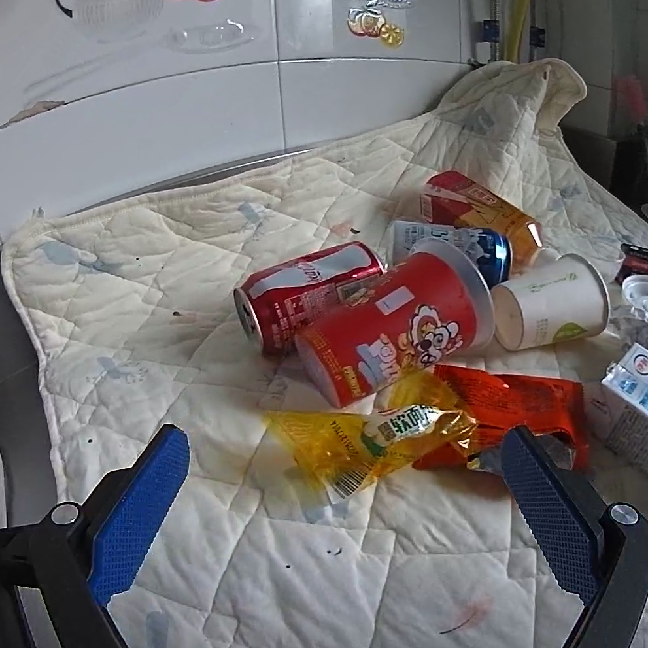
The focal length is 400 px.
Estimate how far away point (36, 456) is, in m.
0.221
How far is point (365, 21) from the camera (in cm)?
40.8
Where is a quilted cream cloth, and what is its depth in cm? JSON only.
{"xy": [408, 613], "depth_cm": 15.0}
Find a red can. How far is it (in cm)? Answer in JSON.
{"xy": [288, 294], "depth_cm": 28.0}
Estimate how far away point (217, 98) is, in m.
0.355
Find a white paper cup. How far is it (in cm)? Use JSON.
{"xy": [561, 300], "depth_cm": 27.1}
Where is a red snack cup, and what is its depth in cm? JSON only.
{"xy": [430, 309], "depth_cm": 24.5}
